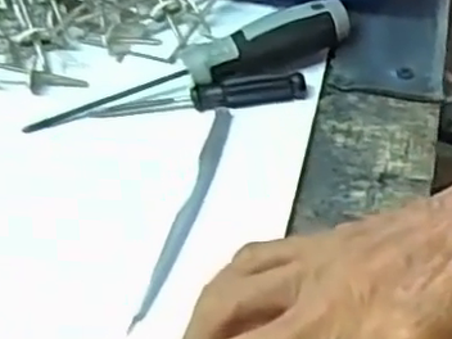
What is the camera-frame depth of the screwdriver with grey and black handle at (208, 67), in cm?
35.7
